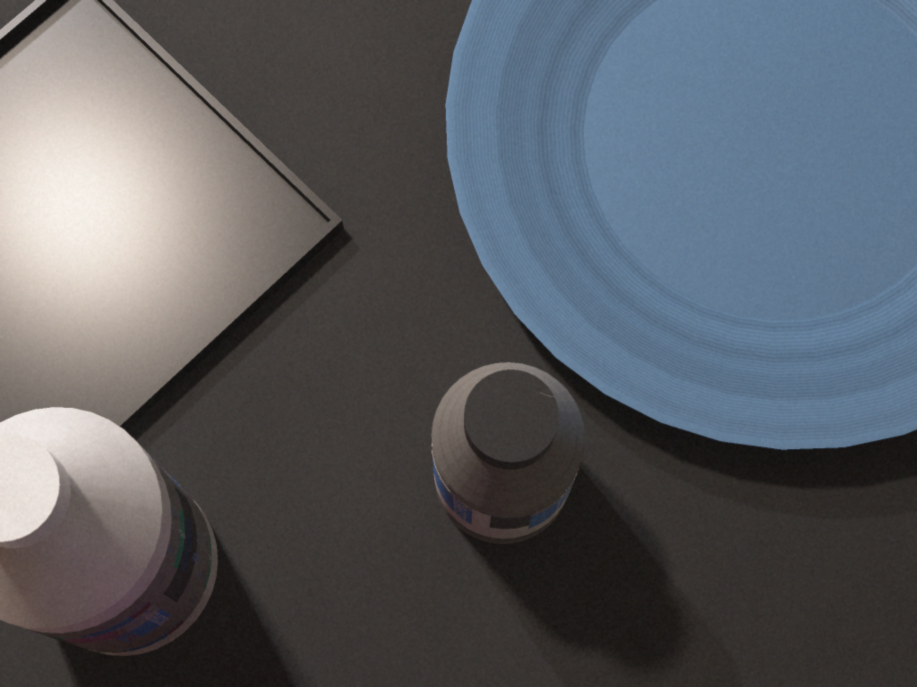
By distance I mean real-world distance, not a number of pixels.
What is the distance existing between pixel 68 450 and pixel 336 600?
15.7 cm

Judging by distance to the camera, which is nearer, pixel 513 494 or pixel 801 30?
pixel 513 494

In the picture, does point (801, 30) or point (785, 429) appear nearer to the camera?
point (785, 429)

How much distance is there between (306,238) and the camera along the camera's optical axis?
0.62 meters

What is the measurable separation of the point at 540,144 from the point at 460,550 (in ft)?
0.54

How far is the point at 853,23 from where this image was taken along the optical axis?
639 mm

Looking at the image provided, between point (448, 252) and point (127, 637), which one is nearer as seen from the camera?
point (127, 637)

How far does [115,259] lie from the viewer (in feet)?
2.01

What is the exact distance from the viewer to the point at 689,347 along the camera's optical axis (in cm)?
59.6

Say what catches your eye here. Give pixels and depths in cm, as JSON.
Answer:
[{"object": "bottle", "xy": [506, 451], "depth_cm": 48.8}]

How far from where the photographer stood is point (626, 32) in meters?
0.64

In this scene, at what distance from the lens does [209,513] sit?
1.935ft

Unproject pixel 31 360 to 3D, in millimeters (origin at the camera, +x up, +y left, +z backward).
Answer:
(-7, 165, -603)

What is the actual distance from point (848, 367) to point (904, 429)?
0.03 metres

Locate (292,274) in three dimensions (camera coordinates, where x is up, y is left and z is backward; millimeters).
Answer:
(27, 65, -612)

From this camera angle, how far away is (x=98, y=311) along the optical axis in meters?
0.61

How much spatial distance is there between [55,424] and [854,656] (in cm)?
30.2

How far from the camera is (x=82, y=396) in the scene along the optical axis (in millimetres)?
599
